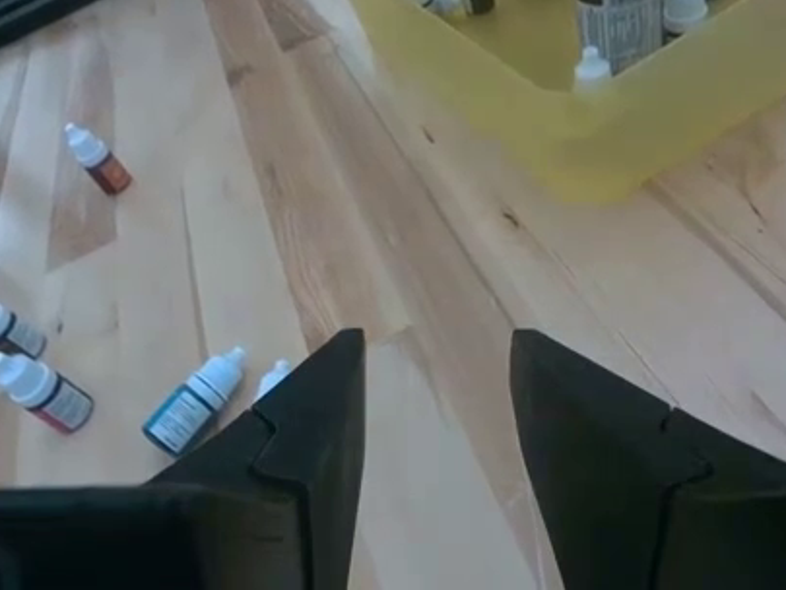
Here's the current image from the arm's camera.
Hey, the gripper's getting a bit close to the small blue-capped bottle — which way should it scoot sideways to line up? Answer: Left.
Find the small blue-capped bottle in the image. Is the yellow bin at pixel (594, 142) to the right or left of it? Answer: Right.
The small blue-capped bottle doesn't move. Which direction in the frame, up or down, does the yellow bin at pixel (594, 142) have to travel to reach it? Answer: Down.
